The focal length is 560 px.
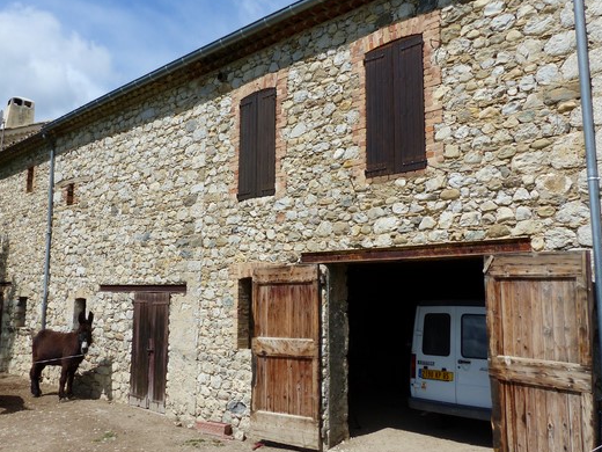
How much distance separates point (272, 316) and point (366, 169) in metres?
2.35

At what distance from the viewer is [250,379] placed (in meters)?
7.85

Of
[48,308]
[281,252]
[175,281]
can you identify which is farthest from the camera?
[48,308]

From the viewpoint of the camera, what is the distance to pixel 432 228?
6.20m

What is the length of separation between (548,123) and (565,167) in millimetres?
476

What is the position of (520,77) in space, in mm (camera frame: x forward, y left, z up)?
(5758, -2218, 1514)

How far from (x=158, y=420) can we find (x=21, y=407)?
9.23 feet

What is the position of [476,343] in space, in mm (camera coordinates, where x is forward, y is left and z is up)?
(7846, -2386, -1602)

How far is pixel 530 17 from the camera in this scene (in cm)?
574

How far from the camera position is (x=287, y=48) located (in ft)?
26.1

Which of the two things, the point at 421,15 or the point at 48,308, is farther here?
the point at 48,308

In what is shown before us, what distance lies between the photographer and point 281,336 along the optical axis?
7404 mm

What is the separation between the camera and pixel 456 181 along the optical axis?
6064mm

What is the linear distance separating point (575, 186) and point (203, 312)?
5.50m

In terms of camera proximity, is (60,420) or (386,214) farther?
(60,420)

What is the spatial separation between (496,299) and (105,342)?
7542mm

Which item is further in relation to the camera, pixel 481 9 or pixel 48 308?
pixel 48 308

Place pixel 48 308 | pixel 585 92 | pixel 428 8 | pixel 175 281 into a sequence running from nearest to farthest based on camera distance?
pixel 585 92 < pixel 428 8 < pixel 175 281 < pixel 48 308

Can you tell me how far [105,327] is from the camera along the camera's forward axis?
10.5 meters

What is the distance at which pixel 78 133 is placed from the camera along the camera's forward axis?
11.9 m

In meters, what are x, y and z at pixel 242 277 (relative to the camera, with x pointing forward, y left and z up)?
(8.04, 0.85, -0.74)

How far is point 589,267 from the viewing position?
16.7 ft

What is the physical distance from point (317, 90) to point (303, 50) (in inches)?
28.6
